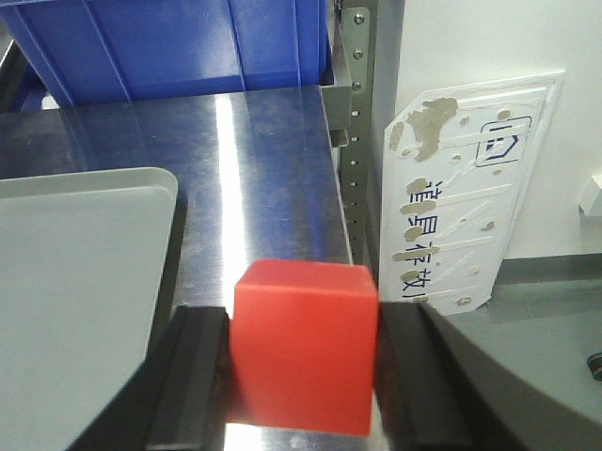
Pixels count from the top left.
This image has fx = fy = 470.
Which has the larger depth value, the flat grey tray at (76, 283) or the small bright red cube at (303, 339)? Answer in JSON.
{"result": "flat grey tray"}
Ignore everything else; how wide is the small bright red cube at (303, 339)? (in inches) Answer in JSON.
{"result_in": 1.2}
